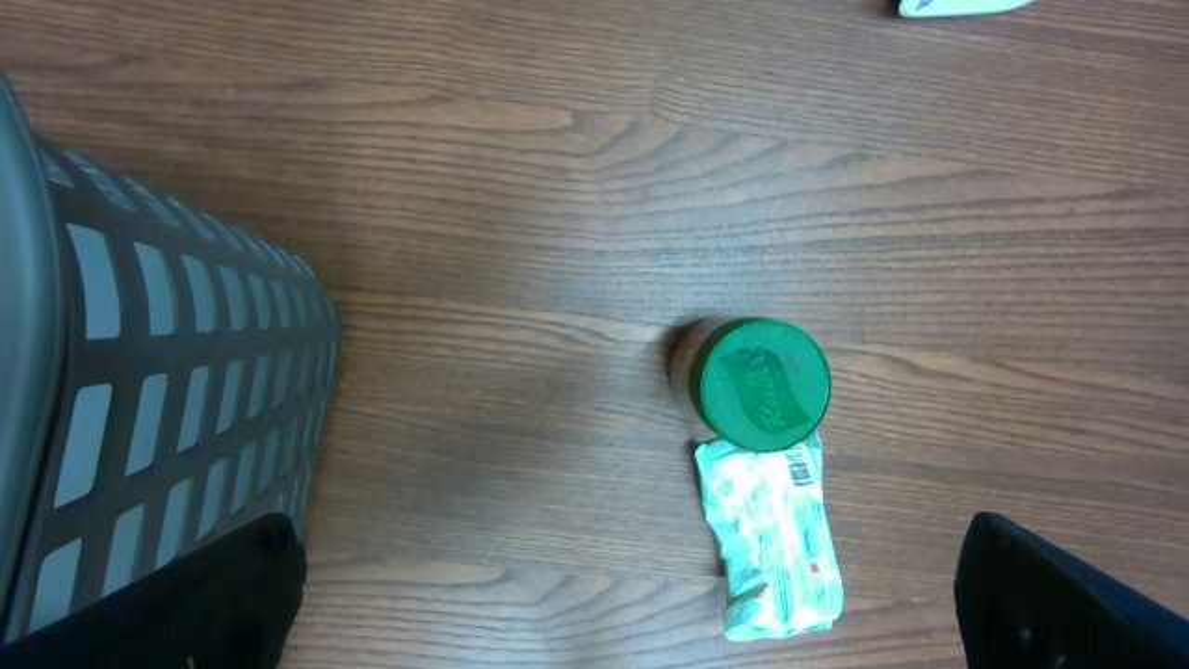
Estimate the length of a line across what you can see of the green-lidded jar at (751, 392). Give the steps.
Physical span ≈ 6.3 cm
Opposite edges: (751, 318), (751, 448)
Span in pixels = 448 - 318 = 130 px
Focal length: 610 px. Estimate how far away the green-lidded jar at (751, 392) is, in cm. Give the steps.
Depth = focal length * physical span / span in pixels = 610 * 6.3 / 130 = 29.6 cm
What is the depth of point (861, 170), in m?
0.377
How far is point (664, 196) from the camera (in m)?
0.370
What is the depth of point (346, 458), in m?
0.367
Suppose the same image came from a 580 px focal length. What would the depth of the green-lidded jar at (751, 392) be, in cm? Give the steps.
Depth = focal length * physical span / span in pixels = 580 * 6.3 / 130 = 28.1 cm
